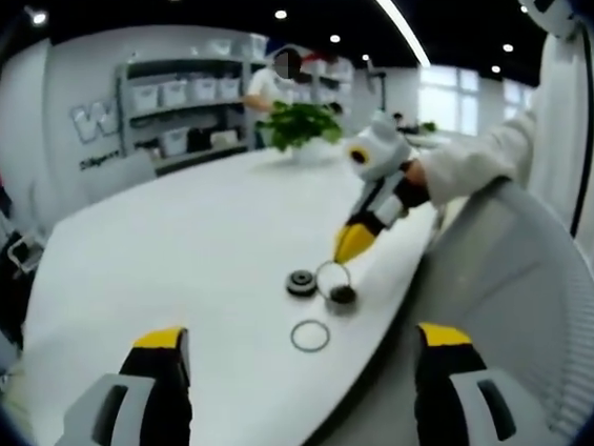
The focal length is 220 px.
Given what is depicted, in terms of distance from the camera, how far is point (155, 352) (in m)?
0.07

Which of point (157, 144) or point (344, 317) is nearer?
point (344, 317)

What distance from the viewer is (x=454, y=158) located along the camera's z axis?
24.1 cm

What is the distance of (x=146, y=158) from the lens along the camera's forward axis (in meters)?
1.06

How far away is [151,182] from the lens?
954 millimetres

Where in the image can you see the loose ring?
(310, 336)

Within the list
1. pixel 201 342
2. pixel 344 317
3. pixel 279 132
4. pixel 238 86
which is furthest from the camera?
pixel 238 86

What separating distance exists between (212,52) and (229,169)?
1.95m

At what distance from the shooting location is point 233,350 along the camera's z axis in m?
0.21

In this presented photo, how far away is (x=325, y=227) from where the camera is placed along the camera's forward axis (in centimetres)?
45.9

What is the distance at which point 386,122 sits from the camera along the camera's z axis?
24.3 cm

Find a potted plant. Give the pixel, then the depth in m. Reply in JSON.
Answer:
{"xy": [303, 126], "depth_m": 0.871}

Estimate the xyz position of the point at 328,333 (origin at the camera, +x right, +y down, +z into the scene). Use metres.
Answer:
(0.036, 0.127, 0.233)

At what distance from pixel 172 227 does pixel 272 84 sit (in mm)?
1545

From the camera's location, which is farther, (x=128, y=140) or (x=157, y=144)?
(x=157, y=144)

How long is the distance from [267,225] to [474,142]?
0.42 m

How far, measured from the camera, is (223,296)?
292mm

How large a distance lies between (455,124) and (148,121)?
212.89 inches

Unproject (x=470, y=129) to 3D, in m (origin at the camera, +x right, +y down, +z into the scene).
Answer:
(3.647, -1.971, 3.348)
